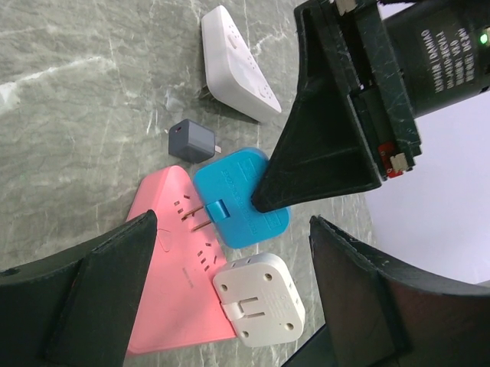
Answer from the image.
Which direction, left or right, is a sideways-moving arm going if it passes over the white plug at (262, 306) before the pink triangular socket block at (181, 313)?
Left.

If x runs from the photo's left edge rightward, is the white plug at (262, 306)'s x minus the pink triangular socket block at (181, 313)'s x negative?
No.

